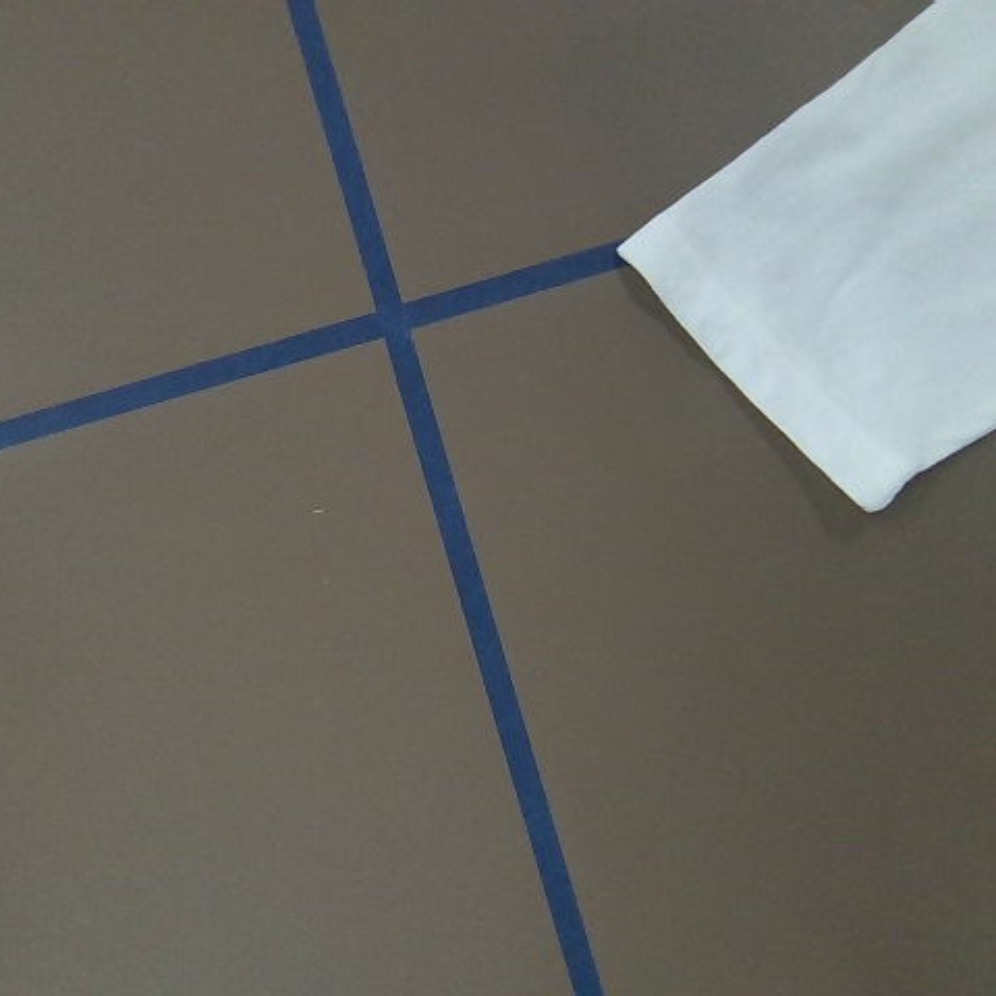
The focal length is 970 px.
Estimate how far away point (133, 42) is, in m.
0.358
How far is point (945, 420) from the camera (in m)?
0.342
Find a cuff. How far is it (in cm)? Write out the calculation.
Location: (772, 382)
Edge pixels: (642, 228), (895, 491)
Apparent size = √((895 - 642)² + (491 - 228)²) = 365 px
Actual size ≈ 12.9 cm
Distance = focal length × actual size / apparent size = 970 × 12.9 / 365 = 34.3 cm
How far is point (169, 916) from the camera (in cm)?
34.3
